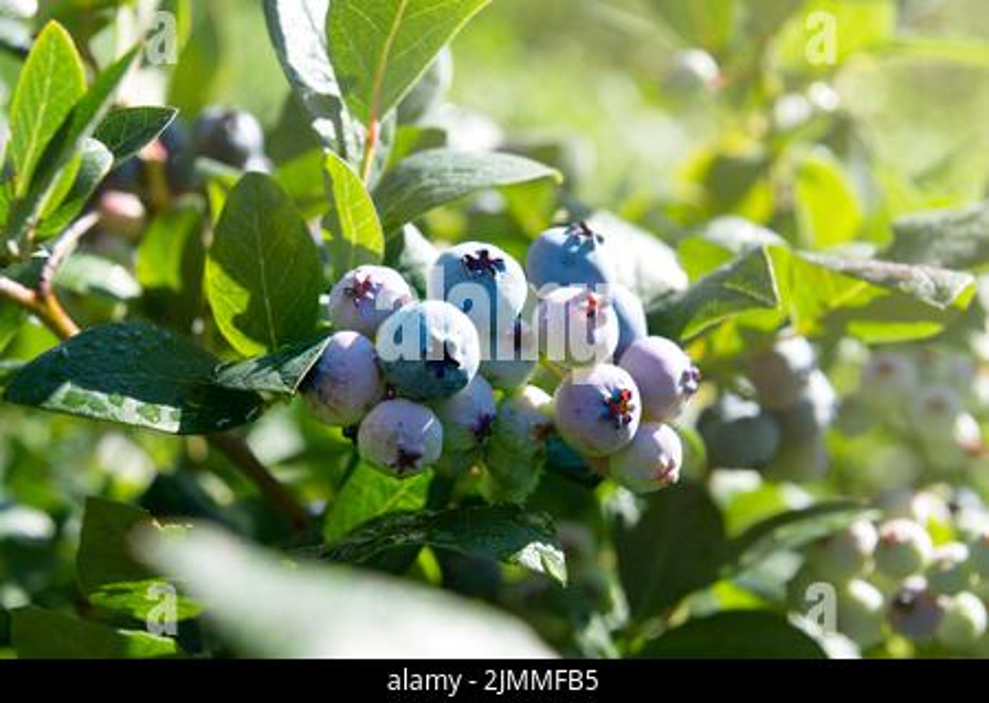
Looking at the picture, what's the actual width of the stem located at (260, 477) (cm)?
0.3

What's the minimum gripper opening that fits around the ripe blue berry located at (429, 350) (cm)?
1.5

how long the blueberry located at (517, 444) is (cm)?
1.8

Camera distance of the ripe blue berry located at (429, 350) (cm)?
31.6

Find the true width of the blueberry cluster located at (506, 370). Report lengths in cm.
5.6

